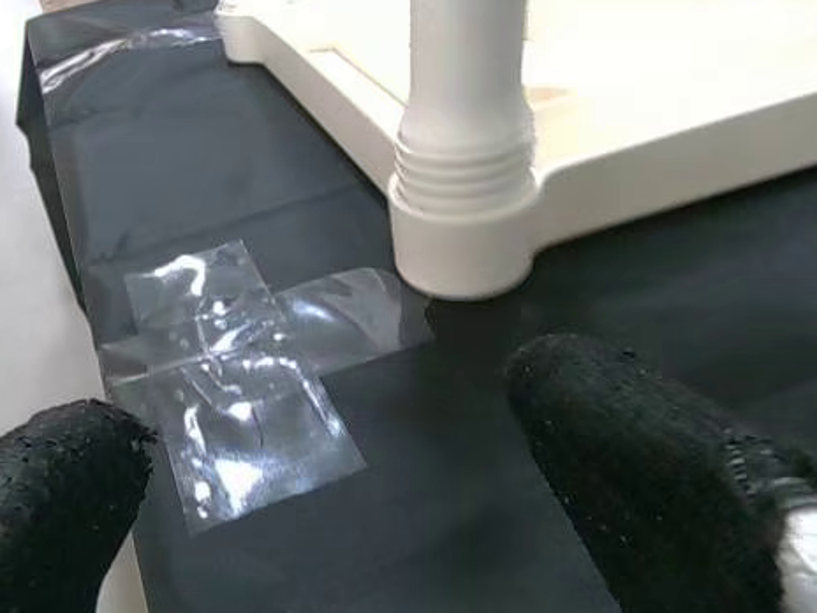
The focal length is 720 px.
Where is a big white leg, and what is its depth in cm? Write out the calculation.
Position in the image: (462, 191)
Edge pixels: (405, 113), (530, 113)
Apparent size = 530 − 405 = 125 px
Actual size ≈ 4.0 cm
Depth = focal length × actual size ÷ apparent size = 720 × 4.0 ÷ 125 = 23.0 cm
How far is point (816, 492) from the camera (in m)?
0.06
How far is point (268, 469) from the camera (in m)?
0.22
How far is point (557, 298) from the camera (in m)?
0.26
